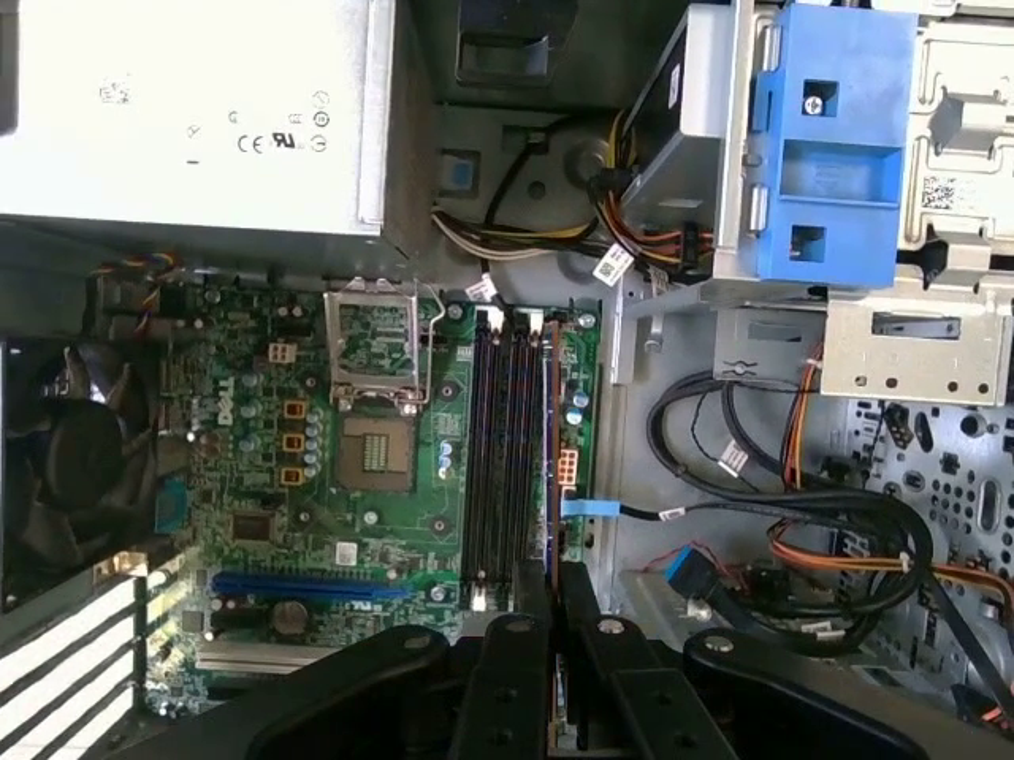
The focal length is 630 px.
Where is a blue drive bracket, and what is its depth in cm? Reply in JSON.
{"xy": [829, 119], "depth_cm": 18.6}
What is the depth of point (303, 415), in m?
0.335
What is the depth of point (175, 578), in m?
0.350
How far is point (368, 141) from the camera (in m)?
0.196
